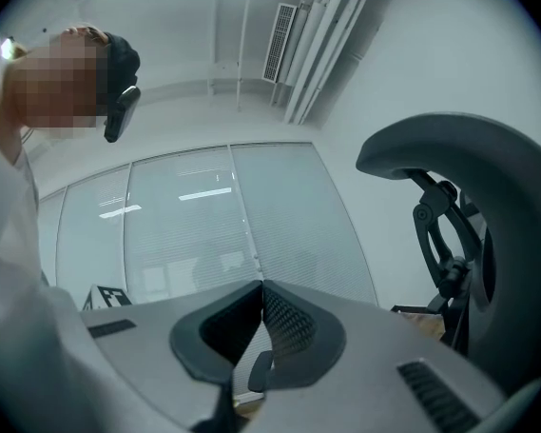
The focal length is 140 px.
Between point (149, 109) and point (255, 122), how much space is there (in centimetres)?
165.9

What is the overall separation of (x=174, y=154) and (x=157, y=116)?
911 millimetres

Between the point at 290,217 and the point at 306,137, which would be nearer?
the point at 290,217

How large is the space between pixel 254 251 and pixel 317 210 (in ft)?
2.44

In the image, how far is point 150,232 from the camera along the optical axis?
39.05 inches

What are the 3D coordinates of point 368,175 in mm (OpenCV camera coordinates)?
(1023, -423, 1304)

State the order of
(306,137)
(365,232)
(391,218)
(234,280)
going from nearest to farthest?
1. (234,280)
2. (391,218)
3. (365,232)
4. (306,137)

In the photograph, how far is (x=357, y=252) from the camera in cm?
134.9

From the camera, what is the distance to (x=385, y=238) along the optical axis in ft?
3.92

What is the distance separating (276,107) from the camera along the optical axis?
1.93 m

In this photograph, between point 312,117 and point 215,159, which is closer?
point 215,159

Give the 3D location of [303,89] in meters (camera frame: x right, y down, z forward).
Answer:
(0.424, -1.579, 1.422)

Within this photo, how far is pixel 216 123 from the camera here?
5.097ft

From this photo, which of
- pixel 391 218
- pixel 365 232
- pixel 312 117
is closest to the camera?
pixel 391 218

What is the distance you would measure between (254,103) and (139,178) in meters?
1.89

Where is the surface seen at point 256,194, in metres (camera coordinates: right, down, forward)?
(-0.134, -0.205, 1.330)

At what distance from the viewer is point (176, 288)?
90.5 cm

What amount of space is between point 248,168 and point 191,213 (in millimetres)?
707

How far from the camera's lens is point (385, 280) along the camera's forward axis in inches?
46.31

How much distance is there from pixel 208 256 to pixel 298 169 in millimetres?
1258

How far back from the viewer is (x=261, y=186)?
1.38 meters

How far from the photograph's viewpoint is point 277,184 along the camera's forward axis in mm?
1421
